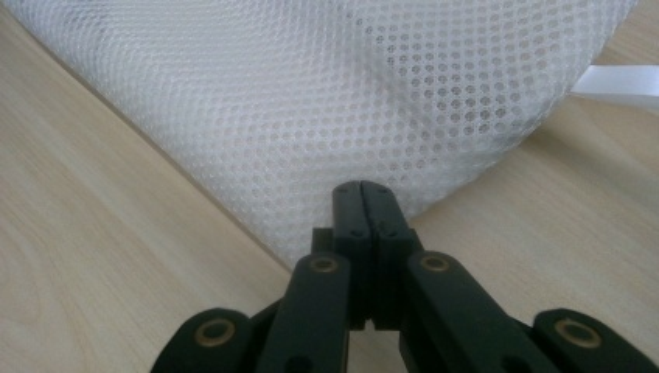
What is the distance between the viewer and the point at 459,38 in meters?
0.110

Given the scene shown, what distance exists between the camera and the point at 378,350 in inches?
4.02

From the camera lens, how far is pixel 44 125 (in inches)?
6.04

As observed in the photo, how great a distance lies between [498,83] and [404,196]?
0.142ft

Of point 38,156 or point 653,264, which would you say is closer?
point 653,264

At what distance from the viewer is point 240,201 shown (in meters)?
0.119

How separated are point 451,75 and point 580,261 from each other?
0.248 feet

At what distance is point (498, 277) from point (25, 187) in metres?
0.195

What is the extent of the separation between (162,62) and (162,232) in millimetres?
72

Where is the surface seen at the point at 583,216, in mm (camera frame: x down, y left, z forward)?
(11, -87, 115)

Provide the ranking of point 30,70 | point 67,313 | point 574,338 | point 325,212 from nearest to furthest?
point 574,338 → point 325,212 → point 67,313 → point 30,70

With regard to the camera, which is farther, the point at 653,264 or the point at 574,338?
the point at 653,264

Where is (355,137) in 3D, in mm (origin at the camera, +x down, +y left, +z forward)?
(-15, -8, 107)

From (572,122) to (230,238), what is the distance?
13.3 centimetres

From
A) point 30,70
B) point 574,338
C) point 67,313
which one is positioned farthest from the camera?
point 30,70

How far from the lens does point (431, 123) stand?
0.112m

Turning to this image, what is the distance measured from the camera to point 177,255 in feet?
0.414

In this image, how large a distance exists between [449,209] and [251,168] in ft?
0.211

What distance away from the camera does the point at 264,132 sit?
11.3cm

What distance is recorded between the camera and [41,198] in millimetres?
144

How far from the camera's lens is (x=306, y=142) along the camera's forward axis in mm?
109

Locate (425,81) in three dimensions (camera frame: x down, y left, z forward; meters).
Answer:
(-0.033, -0.030, 0.105)

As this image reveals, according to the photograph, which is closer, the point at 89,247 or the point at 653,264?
the point at 653,264
